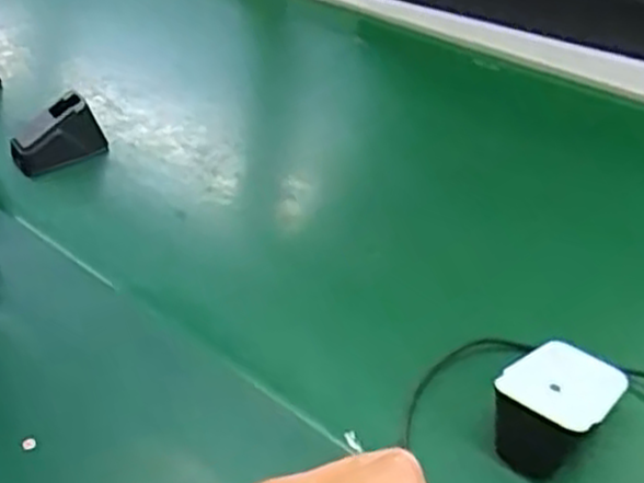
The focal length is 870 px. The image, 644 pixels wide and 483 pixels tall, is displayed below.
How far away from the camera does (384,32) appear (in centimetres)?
79.6

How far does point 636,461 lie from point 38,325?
0.324 metres

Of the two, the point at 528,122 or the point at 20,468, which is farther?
the point at 528,122

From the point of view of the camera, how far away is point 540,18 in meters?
0.779

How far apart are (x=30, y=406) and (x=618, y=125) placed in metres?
0.458

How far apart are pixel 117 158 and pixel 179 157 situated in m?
0.048

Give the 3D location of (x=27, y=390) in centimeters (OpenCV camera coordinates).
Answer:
(-15.9, 8.1, 45.5)

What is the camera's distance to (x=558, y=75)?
714mm

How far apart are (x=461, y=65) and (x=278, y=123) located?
0.190 meters

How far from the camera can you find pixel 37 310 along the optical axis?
0.515m

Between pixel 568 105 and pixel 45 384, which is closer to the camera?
pixel 45 384

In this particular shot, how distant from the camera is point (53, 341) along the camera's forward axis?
48.8 centimetres

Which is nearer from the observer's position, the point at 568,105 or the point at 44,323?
the point at 44,323

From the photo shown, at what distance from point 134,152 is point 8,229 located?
12.1 cm

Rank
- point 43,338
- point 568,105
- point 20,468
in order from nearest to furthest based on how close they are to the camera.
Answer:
point 20,468, point 43,338, point 568,105

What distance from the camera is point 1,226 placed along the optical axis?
0.571 metres

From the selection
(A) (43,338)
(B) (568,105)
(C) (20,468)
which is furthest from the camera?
(B) (568,105)

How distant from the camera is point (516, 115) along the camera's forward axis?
0.720 meters

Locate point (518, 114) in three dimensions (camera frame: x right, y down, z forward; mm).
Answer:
(151, -101, 719)

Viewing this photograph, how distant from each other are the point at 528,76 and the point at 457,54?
0.064 m

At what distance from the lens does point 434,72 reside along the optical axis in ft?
2.497

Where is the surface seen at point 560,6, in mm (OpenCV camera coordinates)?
(196, -198, 769)

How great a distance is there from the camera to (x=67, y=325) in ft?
1.648
